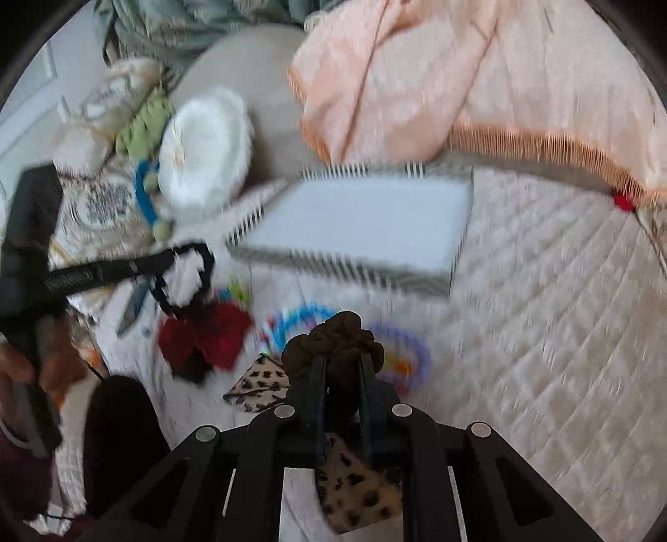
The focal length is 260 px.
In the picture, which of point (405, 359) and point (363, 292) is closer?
point (405, 359)

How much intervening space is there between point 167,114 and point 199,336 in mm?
912

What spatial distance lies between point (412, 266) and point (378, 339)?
9.7cm

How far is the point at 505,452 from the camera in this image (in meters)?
0.052

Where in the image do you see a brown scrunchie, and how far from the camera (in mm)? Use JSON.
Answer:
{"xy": [333, 337], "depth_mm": 139}

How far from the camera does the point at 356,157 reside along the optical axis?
0.463 m

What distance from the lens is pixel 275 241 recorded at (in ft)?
1.258

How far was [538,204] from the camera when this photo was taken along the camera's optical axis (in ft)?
0.889

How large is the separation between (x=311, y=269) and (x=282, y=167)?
0.478 m

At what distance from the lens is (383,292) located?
0.259 meters

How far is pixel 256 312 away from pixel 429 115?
41.2cm

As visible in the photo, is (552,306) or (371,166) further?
(371,166)

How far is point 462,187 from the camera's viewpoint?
33.3cm

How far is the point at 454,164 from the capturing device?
0.398 meters

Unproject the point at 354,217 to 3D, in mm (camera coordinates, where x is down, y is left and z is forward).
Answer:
(-112, -27, 360)

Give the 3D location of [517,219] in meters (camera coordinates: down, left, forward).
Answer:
(-0.101, -0.240, 0.267)

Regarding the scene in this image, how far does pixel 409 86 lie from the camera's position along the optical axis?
0.323 m

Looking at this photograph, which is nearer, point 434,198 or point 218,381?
point 218,381
